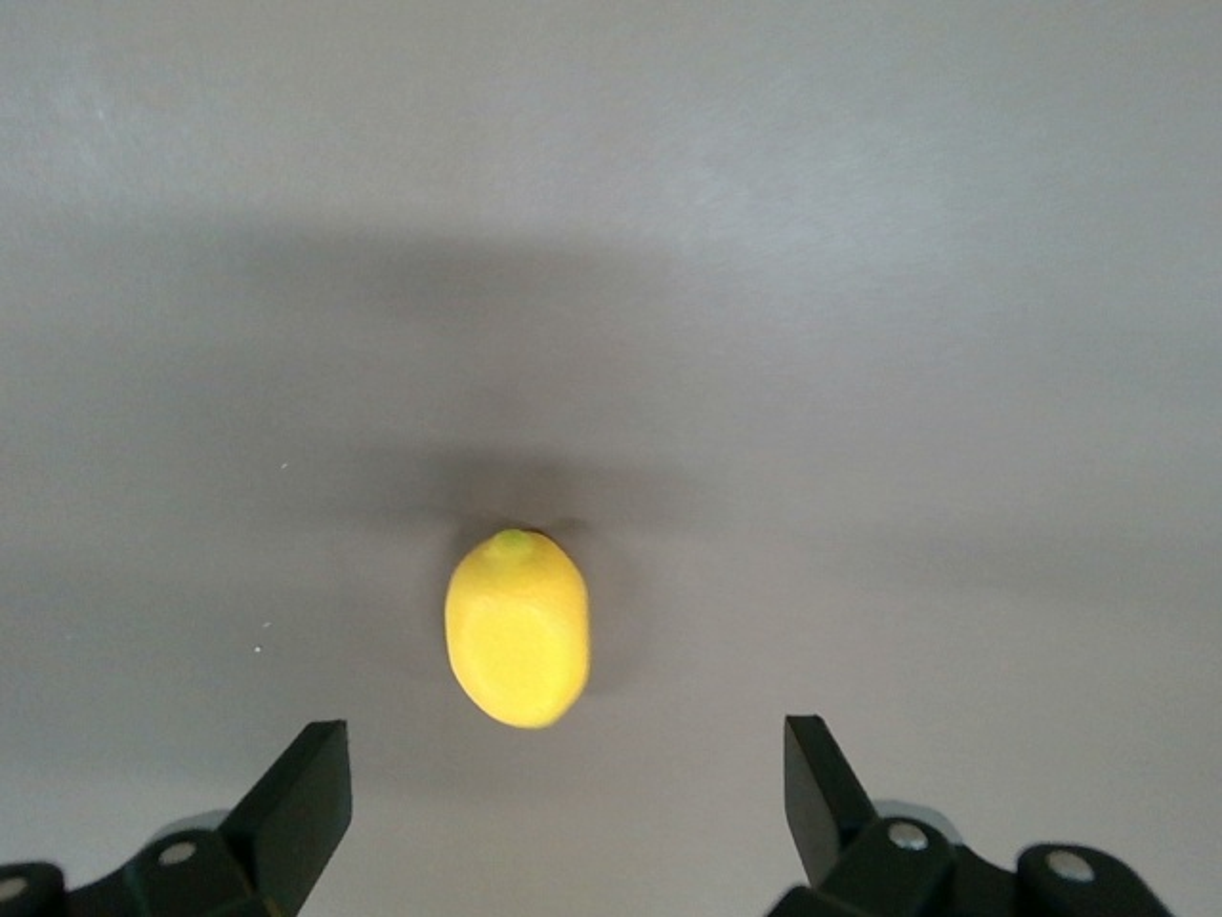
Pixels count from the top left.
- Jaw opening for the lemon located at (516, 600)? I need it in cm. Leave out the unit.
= 6
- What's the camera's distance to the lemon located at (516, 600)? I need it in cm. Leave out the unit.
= 29
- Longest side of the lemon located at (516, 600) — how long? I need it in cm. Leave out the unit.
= 8
